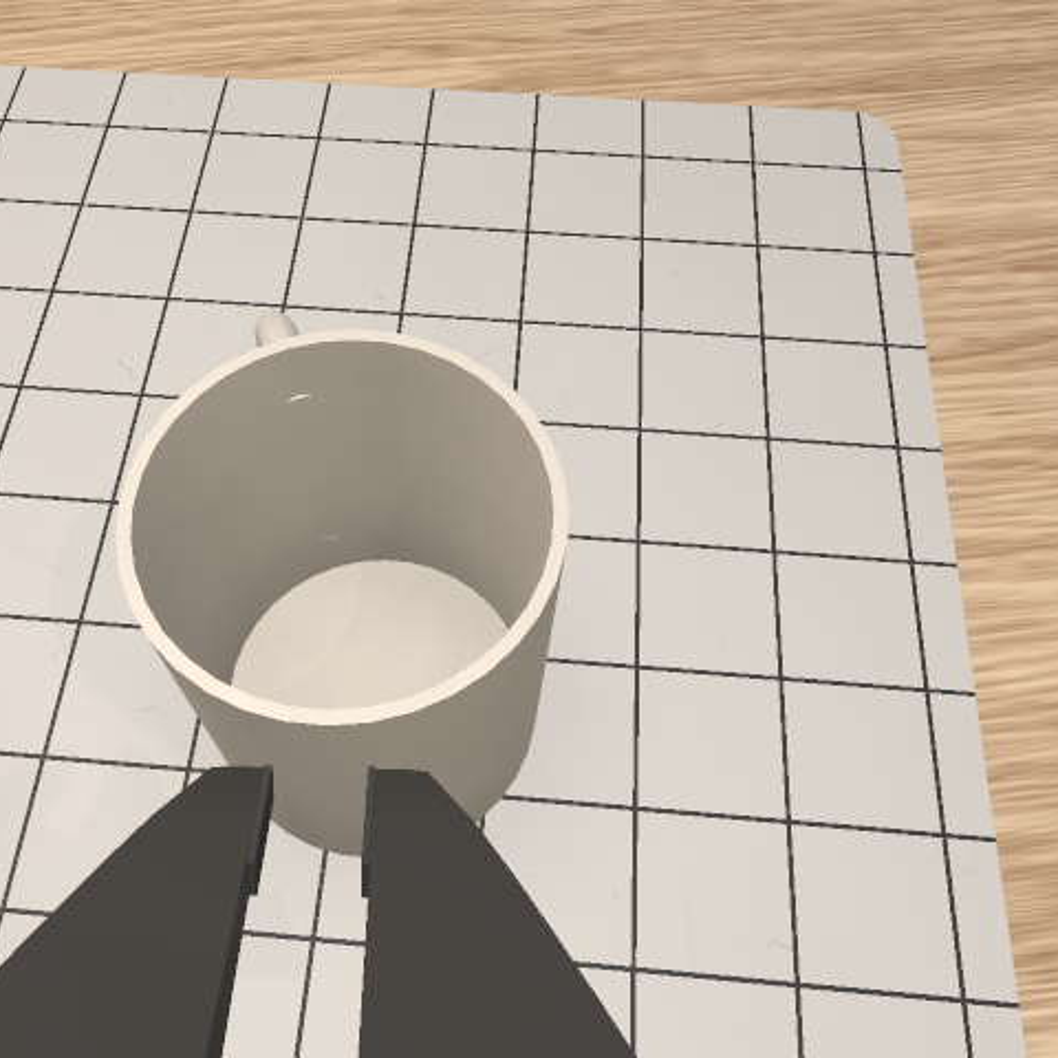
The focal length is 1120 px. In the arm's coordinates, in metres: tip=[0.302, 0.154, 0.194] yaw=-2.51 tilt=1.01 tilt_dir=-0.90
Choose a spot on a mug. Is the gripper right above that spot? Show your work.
Mug: pixel (351, 567)
Where the gripper would land if it went straight down: (395, 967)
Offset right in the image: about -0.018 m
Offset up in the image: about 0.113 m
Image right, in the arm's axes = (cos(yaw), sin(yaw)) = (cos(-2.51), sin(-2.51)) = (-0.807, -0.590)
Image up, in the arm's axes = (-sin(yaw), cos(yaw)) = (0.590, -0.807)
Move = offset right * image right + offset up * image up = -0.018 * (-0.807, -0.590) + 0.113 * (0.590, -0.807) = (0.081, -0.081) m
Goal = tip + move = (0.302, 0.154) + (0.081, -0.081) = (0.383, 0.073) m
Length of the move = sqrt(0.081^2 + (-0.081)^2) = 0.115 m
Lined up (within 0.02 m)? 0.115 >= 0.02, so no
